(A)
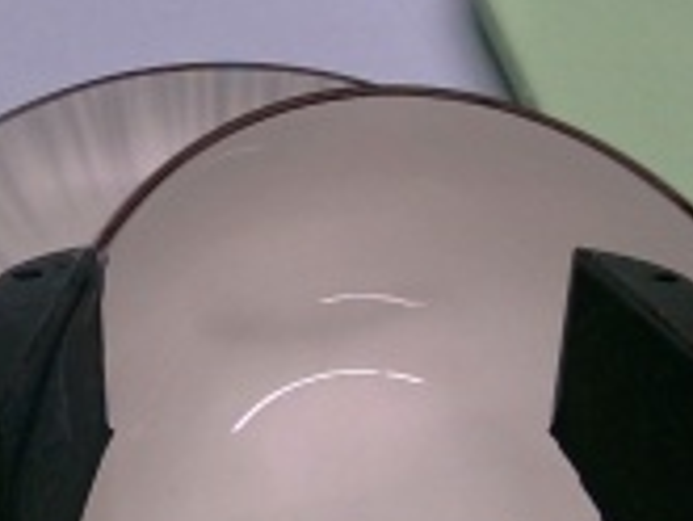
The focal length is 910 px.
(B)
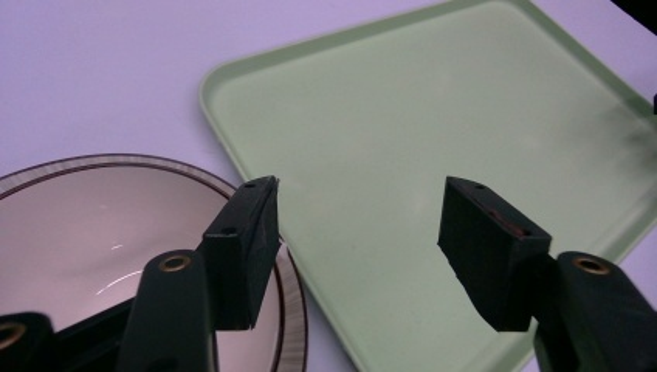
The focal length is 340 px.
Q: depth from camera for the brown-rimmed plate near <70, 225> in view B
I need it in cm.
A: The brown-rimmed plate near <70, 225> in view B sits about 17.2 centimetres away.
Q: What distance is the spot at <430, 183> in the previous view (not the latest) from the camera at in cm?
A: Close to 16.9 centimetres.
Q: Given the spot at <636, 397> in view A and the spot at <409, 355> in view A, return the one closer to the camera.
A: The spot at <636, 397> in view A is closer to the camera.
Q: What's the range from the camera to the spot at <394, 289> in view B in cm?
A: About 20.1 centimetres.
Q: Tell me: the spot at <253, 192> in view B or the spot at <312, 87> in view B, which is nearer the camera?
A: It looks like the spot at <253, 192> in view B is nearer.
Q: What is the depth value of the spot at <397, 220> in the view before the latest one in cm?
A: Around 17.3 centimetres.
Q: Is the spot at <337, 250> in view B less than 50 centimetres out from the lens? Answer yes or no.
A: Yes
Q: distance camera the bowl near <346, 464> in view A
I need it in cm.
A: Approximately 18.4 centimetres.
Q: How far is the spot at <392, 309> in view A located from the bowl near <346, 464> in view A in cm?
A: Just about 3.3 centimetres.
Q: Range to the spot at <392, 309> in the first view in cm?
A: About 18.2 centimetres.
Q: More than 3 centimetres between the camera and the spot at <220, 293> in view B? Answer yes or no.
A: Yes
